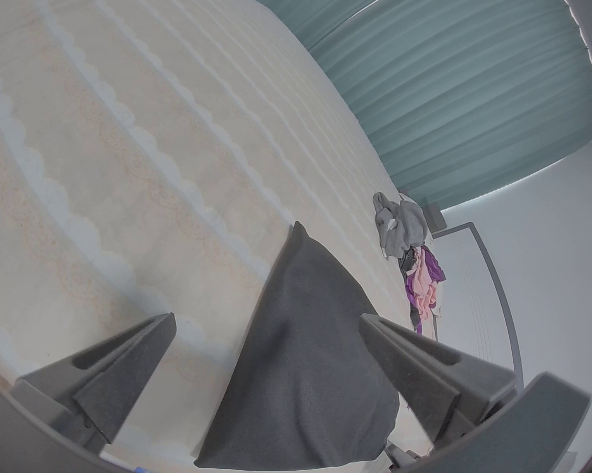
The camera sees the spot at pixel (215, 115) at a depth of 17.8 cm.
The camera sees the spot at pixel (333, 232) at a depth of 30.1 cm.
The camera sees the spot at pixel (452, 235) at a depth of 134.5 cm.
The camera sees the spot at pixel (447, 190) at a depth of 150.8 cm.
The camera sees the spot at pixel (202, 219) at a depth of 13.9 cm.
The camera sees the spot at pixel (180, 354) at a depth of 9.9 cm.
